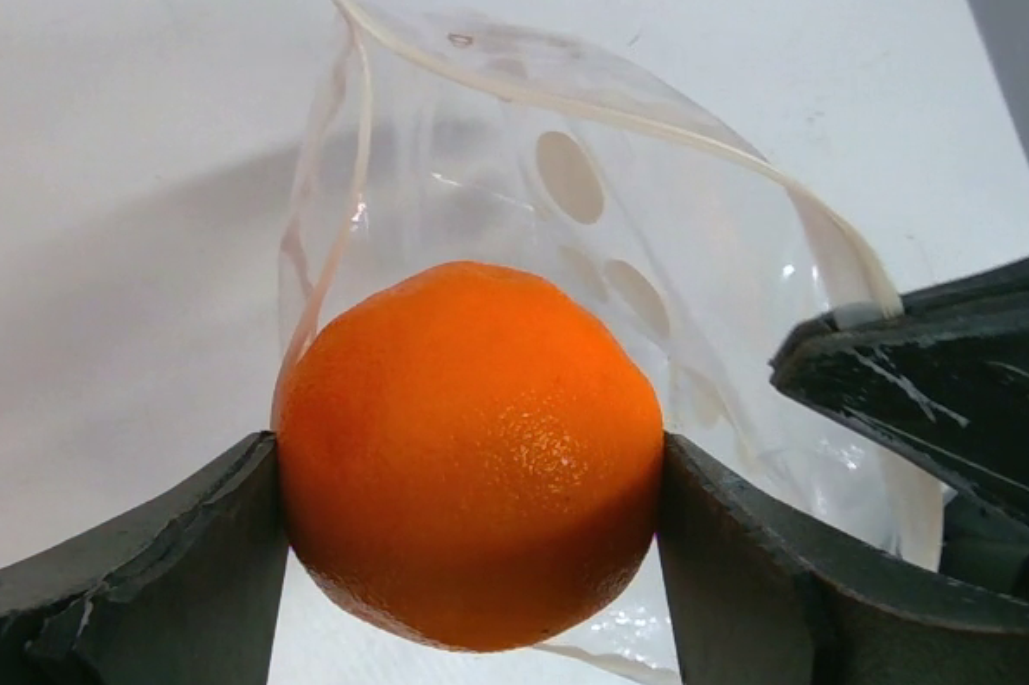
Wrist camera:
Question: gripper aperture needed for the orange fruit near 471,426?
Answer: 2.6 in wide.

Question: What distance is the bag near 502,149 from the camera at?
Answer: Its depth is about 15.5 in.

